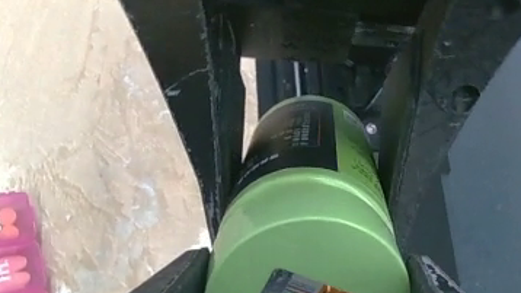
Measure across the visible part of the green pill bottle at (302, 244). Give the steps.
Actual size ≈ 4.5 cm
Opposite edges: (209, 273), (388, 219)
Size in pixels = √((388 − 209)² + (273 − 219)²) = 187 px
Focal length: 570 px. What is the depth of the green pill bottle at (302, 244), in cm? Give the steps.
Distance from the camera = focal length × actual size ÷ size in pixels = 570 × 4.5 ÷ 187 = 13.7 cm
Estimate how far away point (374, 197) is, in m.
0.15
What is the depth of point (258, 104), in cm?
43.1
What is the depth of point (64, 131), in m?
0.36
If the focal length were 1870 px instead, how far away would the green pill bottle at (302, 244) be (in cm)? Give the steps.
Distance from the camera = focal length × actual size ÷ size in pixels = 1870 × 4.5 ÷ 187 = 45.0 cm
